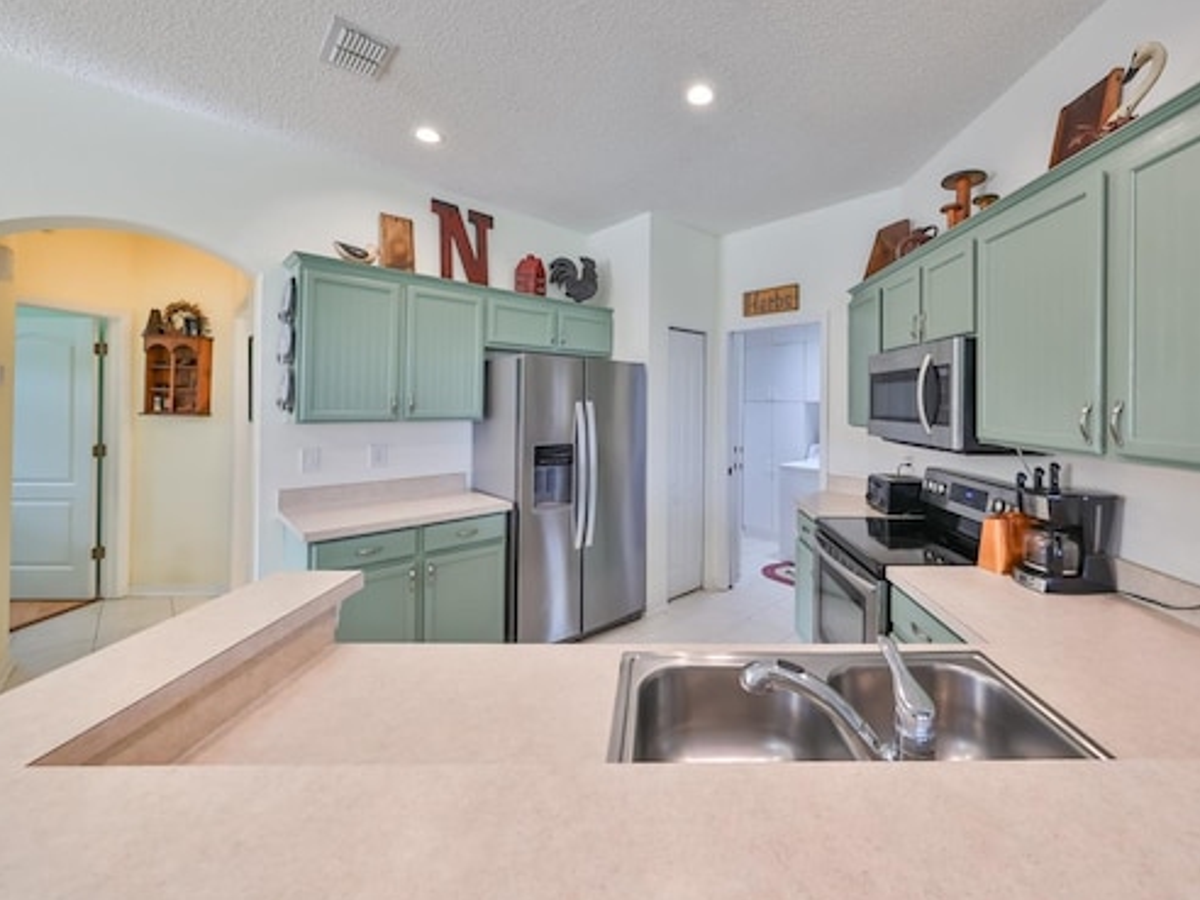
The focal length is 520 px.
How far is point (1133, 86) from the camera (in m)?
1.396
